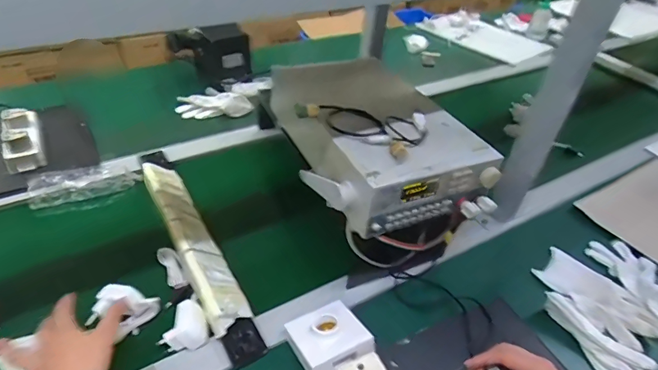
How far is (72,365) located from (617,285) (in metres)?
0.756

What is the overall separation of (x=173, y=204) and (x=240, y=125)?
30.8 centimetres

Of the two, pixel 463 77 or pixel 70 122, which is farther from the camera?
pixel 463 77

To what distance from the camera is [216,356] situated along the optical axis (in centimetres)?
53.6

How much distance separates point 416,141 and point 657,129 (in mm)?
1302

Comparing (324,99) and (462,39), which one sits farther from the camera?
(462,39)

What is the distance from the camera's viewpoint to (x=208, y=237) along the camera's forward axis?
0.674m

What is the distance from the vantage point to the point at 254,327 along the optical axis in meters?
0.567

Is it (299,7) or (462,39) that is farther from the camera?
(299,7)

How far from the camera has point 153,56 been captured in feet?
7.512

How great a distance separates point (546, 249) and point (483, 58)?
73.9 centimetres

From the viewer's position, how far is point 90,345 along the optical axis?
1.527ft

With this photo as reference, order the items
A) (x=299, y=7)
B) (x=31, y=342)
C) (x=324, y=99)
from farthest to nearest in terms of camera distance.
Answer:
(x=299, y=7), (x=324, y=99), (x=31, y=342)

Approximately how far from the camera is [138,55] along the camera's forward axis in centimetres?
231.6

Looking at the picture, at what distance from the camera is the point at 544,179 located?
1112 millimetres

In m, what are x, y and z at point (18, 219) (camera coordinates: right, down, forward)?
(-0.537, 0.059, 0.714)

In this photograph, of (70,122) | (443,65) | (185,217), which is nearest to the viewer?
(185,217)

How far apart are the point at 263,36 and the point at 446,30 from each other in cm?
136.0

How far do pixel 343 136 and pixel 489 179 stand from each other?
213mm

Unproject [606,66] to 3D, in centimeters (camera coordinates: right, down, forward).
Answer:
(91.3, -38.9, 135.8)

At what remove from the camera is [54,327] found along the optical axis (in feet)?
1.629

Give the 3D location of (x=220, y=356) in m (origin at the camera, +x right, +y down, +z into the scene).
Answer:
(-0.141, 0.223, 0.535)

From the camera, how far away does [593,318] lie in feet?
1.947
